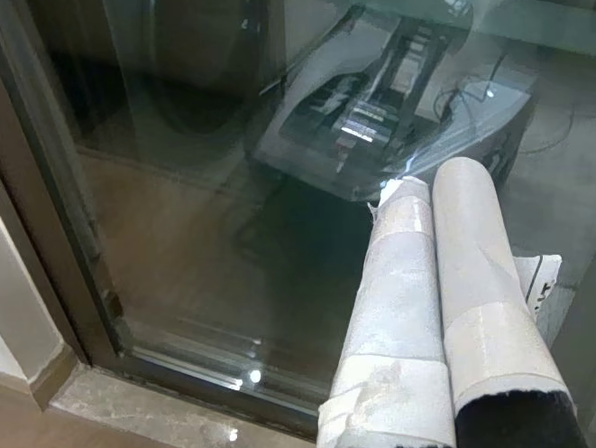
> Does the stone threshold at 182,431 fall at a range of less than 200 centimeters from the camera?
Yes.
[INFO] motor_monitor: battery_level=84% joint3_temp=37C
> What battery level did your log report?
84%
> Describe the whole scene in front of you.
A large glass panel with a dark frame fills most of the view, and a grey object with dark parts and some cables shows in it. Below the frame is a strip of stone beside a brown floor, with a pale wall at the left edge. Two rounded fingers covered in whitish, worn wrapping come in from the lower right.
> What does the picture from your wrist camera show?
Two pale, paper-wrapped gripper fingers reach towards a dark-framed glass panel, with a grey machine-like object visible in the glass.
